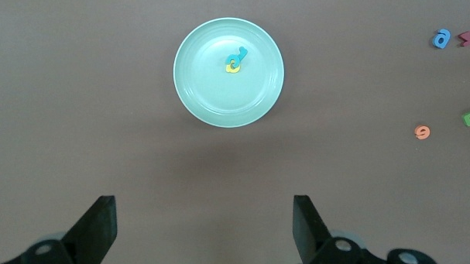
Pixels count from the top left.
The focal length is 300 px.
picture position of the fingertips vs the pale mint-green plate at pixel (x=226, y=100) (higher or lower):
lower
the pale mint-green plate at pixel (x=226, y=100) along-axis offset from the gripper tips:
16 inches
